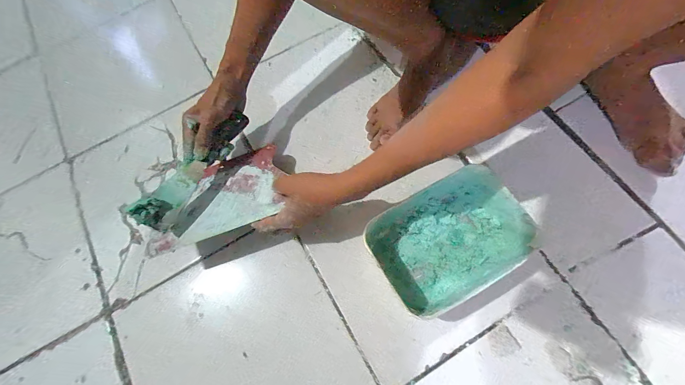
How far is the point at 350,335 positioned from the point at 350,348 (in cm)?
1.7

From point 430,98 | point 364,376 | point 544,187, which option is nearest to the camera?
point 430,98

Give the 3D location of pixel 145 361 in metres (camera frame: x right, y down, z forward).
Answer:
(-0.273, 0.234, 0.415)

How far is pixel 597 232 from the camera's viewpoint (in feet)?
1.35

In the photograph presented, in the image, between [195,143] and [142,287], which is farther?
[142,287]

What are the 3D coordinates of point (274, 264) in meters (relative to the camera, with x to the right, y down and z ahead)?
(-0.105, 0.112, 0.465)

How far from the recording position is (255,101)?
53.6 centimetres

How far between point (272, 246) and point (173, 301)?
0.16 metres

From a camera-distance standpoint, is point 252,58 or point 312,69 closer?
point 252,58

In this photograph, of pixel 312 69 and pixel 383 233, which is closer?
pixel 383 233

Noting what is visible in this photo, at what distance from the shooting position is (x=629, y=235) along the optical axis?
1.312 ft

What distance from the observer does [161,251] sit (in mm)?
396

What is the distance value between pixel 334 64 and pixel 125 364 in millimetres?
586

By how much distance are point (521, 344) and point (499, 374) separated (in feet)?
0.17

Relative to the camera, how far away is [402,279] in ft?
1.43

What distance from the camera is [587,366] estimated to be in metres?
0.39

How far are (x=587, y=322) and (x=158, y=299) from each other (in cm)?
60.6

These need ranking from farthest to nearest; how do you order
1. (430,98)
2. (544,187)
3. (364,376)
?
1. (544,187)
2. (364,376)
3. (430,98)

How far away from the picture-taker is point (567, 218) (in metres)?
0.43

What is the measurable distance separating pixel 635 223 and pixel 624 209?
0.02m

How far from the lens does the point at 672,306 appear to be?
37.8 centimetres

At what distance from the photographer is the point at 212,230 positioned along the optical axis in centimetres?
39.6

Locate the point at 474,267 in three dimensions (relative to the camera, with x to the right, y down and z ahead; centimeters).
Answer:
(18.5, 10.5, 41.9)
